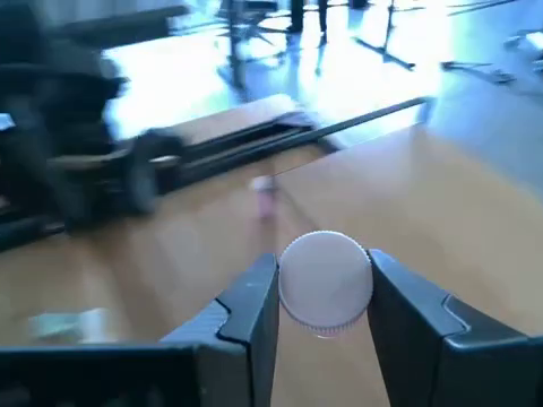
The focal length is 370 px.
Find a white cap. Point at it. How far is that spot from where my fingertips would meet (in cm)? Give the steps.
Where the fingertips would meet: at (324, 265), depth ≈ 10.9 cm
White cap: at (325, 266), depth ≈ 10.0 cm
Ahead = object depth − fingertip depth = 10.0 − 10.9 = -0.9 cm
Right of the fingertips ≈ -0.1 cm
Down from the fingertips ≈ -0.1 cm
Straight-line distance = √(ahead² + right² + down²) = √((-0.9)² + (-0.1)² + (-0.1)²) = 0.9 cm
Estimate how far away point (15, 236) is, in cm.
47.2
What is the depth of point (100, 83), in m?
0.300
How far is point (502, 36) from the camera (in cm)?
337.8
